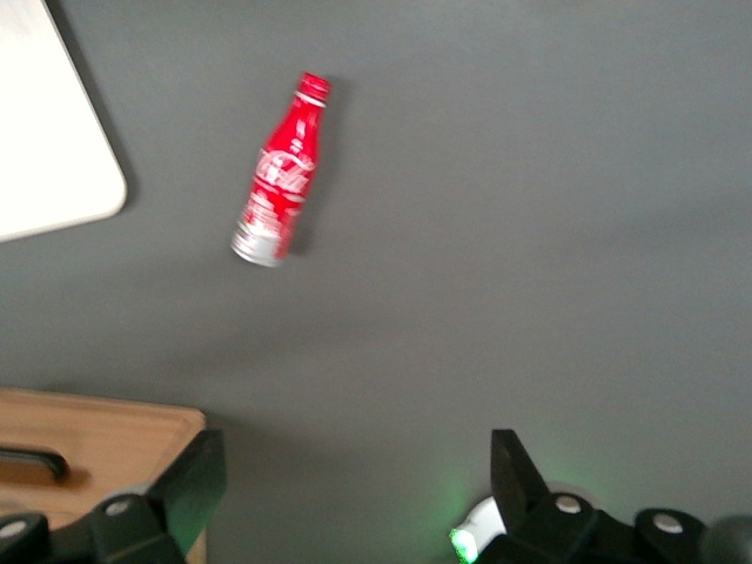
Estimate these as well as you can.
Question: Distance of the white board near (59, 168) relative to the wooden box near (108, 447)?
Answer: 31 cm.

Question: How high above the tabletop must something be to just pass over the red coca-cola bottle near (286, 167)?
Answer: 5 cm.

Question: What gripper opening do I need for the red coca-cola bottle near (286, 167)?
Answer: 5 cm.

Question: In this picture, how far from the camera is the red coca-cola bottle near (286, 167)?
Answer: 42 cm.

